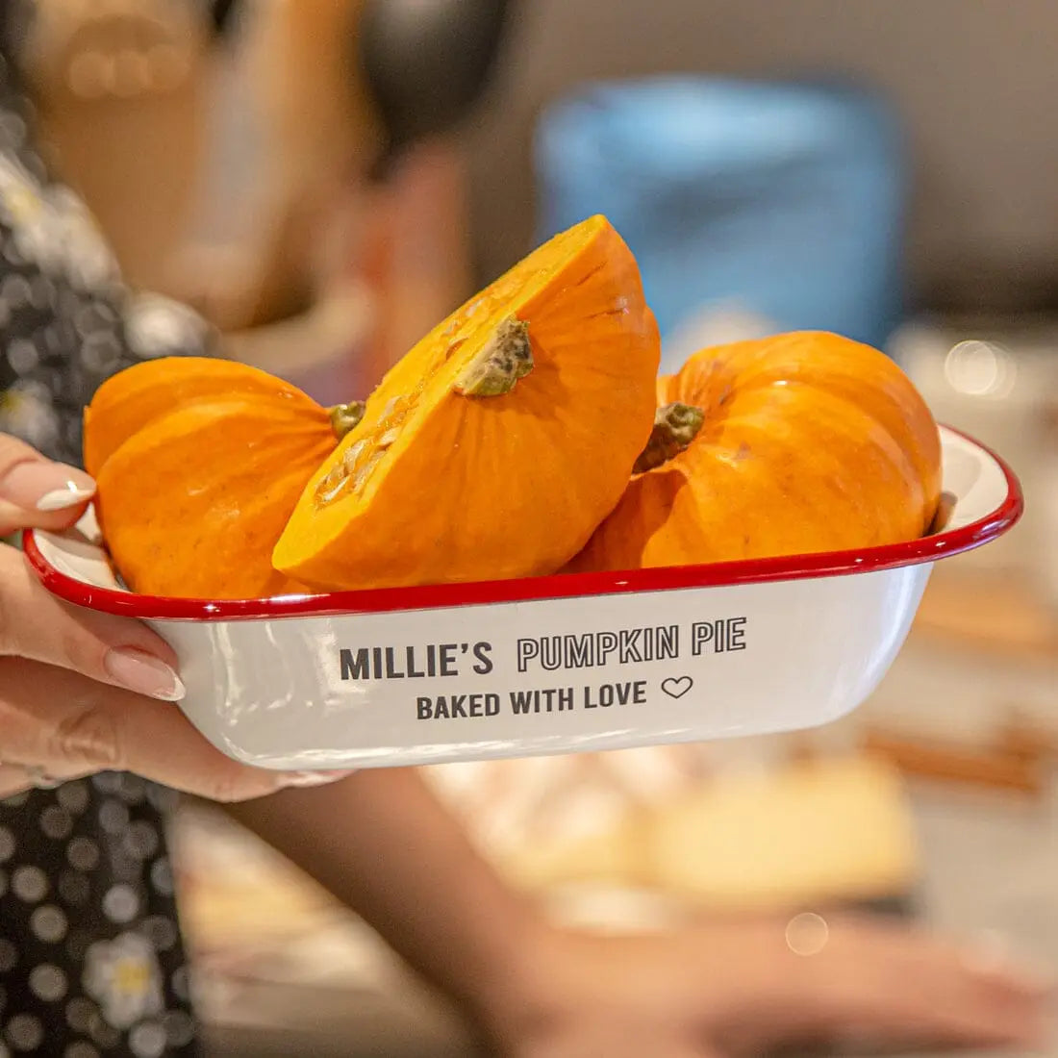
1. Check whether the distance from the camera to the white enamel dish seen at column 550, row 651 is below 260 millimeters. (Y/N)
N
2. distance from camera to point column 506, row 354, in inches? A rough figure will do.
17 inches, roughly.
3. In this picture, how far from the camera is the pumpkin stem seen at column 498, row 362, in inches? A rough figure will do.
Depth: 17 inches.
